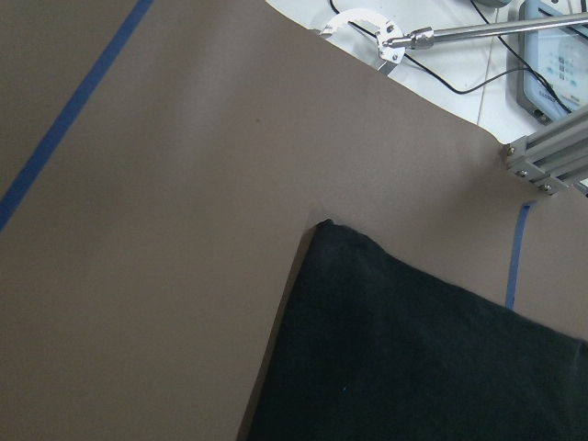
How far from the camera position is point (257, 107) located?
1.160 feet

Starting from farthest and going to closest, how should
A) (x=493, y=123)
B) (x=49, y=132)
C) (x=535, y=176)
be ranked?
1. (x=493, y=123)
2. (x=535, y=176)
3. (x=49, y=132)

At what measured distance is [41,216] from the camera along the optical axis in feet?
0.89

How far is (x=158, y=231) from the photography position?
29.7cm

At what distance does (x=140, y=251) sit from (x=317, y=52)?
23.9cm

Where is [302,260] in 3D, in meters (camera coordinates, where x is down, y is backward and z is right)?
(0.029, -0.331, 0.006)

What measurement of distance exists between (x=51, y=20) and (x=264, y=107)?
0.17m

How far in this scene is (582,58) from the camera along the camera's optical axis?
69.6 centimetres

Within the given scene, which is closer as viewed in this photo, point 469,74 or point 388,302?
point 388,302

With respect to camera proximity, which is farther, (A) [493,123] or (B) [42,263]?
(A) [493,123]

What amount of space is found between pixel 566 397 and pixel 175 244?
0.37 metres

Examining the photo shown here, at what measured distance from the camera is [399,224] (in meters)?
0.37

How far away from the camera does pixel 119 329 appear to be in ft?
0.89

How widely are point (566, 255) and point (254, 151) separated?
34.2 cm

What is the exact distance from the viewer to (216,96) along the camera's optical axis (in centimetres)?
34.2

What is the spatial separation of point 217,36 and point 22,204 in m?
0.20

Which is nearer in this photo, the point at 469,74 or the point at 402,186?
the point at 402,186

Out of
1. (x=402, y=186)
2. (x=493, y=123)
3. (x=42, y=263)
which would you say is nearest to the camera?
(x=42, y=263)

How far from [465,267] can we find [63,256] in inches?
12.74

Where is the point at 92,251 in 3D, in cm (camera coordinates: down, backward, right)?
(1.8, -27.8, -13.1)

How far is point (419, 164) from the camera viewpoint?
1.314 feet

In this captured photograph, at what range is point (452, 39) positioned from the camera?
1.915ft

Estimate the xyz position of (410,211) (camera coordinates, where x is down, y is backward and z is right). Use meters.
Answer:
(-0.010, -0.382, 0.103)
